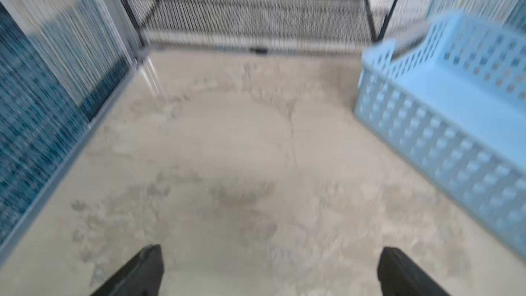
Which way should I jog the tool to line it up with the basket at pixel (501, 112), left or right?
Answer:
Right.
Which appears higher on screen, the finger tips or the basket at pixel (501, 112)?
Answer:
The basket at pixel (501, 112).
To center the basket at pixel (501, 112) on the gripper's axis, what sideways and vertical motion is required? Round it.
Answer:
Right 30cm / down 5cm.
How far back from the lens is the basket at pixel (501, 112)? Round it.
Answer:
Around 32cm.
